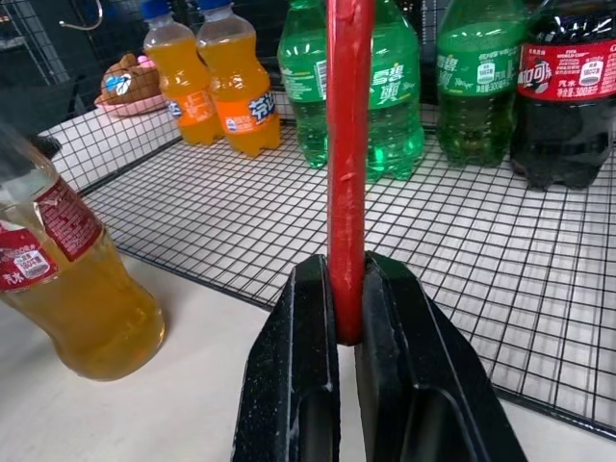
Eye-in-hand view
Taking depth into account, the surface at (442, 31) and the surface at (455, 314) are 206 mm apart.
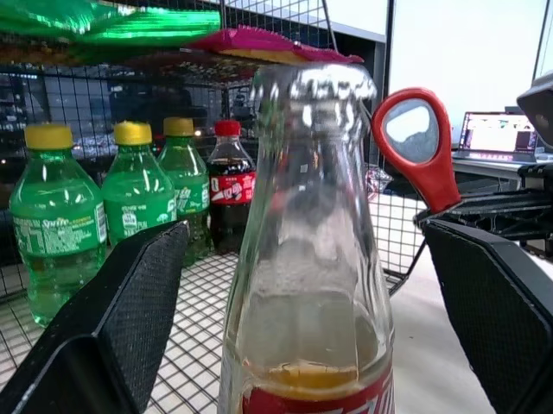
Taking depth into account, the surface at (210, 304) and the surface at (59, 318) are 259 mm apart.
